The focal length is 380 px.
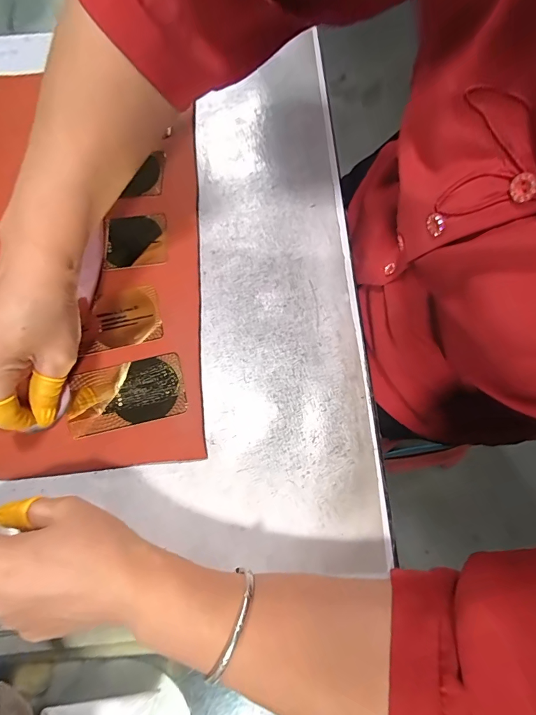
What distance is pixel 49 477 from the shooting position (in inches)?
10.46

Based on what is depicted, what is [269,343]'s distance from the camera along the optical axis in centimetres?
30.2

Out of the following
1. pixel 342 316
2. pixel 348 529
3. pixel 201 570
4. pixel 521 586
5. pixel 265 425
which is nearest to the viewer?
pixel 521 586

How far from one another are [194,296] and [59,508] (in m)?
0.182

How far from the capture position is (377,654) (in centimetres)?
16.9

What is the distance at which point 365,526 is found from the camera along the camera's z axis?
244mm

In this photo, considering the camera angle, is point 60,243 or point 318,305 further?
point 318,305

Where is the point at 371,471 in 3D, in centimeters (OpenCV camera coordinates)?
(7.3, 8.2, 26.0)

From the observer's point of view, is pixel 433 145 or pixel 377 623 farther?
pixel 433 145

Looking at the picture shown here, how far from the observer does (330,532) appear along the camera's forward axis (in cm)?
24.2

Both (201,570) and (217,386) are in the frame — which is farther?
(217,386)

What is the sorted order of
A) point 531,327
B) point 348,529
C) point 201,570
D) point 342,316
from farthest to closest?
point 342,316 > point 348,529 > point 201,570 > point 531,327

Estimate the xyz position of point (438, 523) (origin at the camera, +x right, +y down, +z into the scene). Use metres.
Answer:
(0.486, 0.477, 1.024)

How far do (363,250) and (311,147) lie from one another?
10.5 cm

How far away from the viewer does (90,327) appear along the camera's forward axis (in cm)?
30.2

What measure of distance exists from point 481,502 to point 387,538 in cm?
99.7

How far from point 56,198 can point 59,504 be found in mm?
179

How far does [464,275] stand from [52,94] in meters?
0.249

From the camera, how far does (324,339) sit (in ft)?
0.985

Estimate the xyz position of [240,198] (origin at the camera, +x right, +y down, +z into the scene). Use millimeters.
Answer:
(-24, -134, 359)

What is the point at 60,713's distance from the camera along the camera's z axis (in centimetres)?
20.4

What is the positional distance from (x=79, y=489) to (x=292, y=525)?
0.151 meters

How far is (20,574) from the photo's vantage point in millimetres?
181
